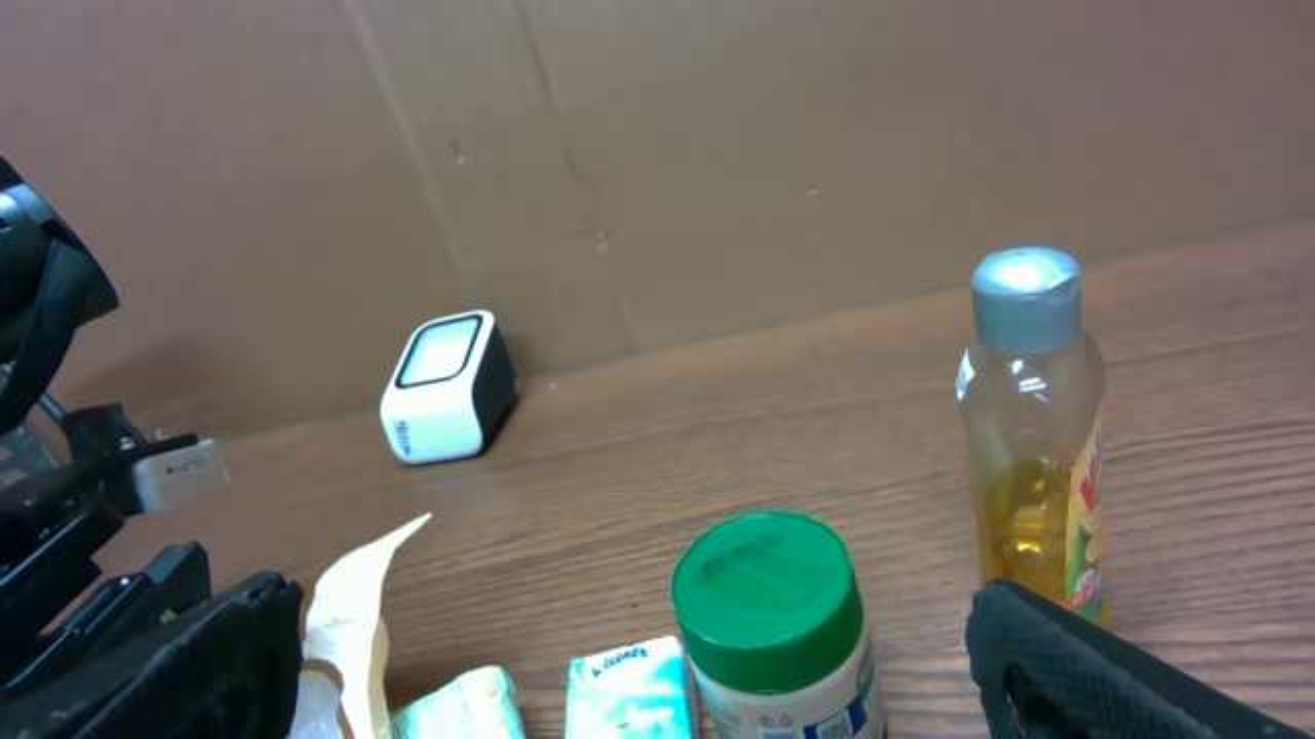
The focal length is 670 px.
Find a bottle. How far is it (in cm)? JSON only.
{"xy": [1030, 389], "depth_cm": 21.2}
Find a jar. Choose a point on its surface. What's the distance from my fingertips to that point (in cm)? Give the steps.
Where the fingertips would meet: pixel (650, 611), depth ≈ 9.5 cm
Jar: pixel (765, 584), depth ≈ 23.3 cm
Ahead = object depth − fingertip depth = 23.3 − 9.5 = 13.8 cm
Right of the fingertips ≈ 4.0 cm
Down from the fingertips ≈ 4.1 cm
Total distance = √(ahead² + right² + down²) = √(13.8² + 4.0² + 4.1²) = 14.9 cm
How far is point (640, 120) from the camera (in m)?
0.560
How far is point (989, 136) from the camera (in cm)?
52.5
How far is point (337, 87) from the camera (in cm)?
58.6
